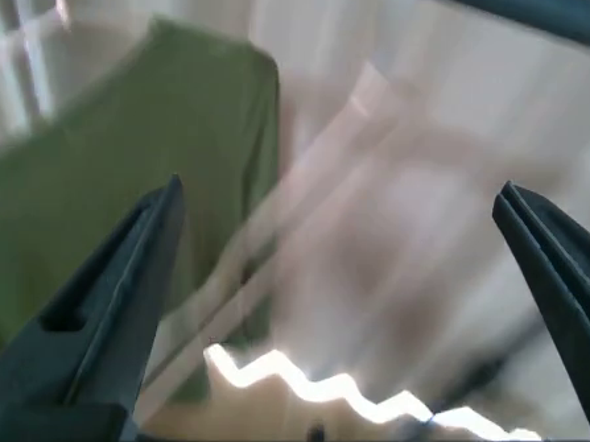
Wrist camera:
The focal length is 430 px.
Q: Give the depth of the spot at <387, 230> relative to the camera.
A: It's roughly 793 mm from the lens.
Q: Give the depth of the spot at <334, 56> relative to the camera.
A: It's roughly 541 mm from the lens.
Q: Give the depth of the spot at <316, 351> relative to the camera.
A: It's roughly 1181 mm from the lens.
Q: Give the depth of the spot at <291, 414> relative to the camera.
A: It's roughly 1097 mm from the lens.
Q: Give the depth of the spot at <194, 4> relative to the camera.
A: It's roughly 508 mm from the lens.
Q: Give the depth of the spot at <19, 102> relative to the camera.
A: It's roughly 635 mm from the lens.
